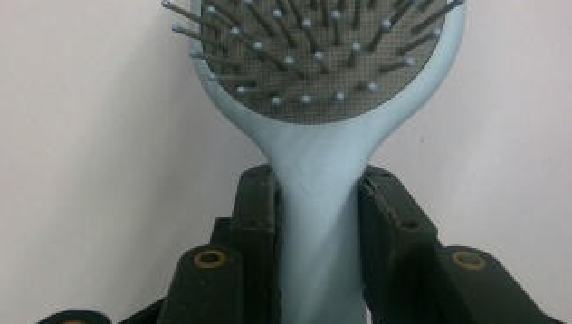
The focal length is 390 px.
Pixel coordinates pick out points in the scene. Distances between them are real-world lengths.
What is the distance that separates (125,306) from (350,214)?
11.4 centimetres

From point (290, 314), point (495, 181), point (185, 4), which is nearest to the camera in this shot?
point (290, 314)

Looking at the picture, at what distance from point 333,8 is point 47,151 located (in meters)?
0.150

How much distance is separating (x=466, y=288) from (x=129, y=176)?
148 millimetres

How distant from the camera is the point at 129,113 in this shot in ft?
0.589

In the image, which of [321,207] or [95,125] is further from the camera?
[95,125]

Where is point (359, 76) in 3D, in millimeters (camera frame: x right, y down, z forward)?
(18, -20, 95)

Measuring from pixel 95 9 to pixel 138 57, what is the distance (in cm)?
3.6

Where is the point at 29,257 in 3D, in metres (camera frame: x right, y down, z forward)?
(-0.111, 0.042, 0.166)

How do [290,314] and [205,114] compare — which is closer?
[290,314]

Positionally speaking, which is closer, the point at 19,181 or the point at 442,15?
the point at 442,15

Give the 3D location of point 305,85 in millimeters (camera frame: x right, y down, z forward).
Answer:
(5, -19, 97)

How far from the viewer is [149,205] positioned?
169 millimetres

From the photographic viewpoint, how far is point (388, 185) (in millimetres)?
94

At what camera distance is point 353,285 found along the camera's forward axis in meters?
0.090

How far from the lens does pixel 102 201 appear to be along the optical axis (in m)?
0.170

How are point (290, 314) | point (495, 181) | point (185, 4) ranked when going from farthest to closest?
1. point (185, 4)
2. point (495, 181)
3. point (290, 314)

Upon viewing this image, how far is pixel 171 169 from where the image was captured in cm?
17.2

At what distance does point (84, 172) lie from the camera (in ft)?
0.571

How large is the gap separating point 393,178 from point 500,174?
93 millimetres

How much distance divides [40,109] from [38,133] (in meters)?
0.012

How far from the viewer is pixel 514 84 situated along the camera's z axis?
0.175 meters

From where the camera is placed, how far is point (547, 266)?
0.513 feet
